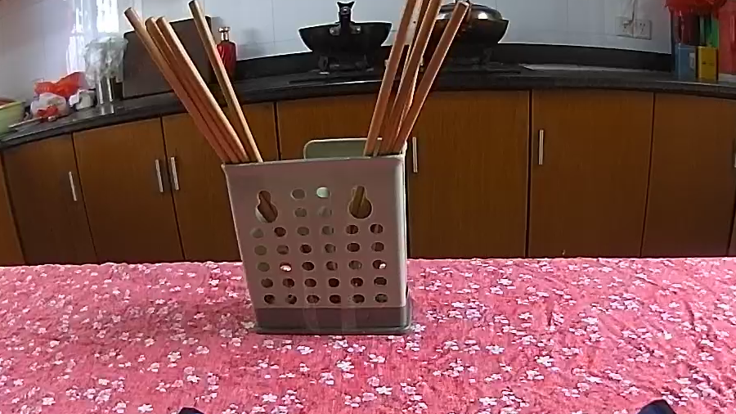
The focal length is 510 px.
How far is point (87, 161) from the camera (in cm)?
141.6
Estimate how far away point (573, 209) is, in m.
1.579
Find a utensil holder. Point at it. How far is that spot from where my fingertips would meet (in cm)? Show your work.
Where the fingertips would meet: at (429, 403), depth ≈ 12.9 cm
Utensil holder: at (328, 262), depth ≈ 37.9 cm
Forward = object depth - fingertip depth = 37.9 - 12.9 = 25.0 cm
Right of the fingertips ≈ -7.5 cm
Down from the fingertips ≈ -3.8 cm
Total distance = √(forward² + right² + down²) = √(25.0² + (-7.5)² + (-3.8)²) = 26.4 cm
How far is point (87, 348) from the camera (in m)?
0.371
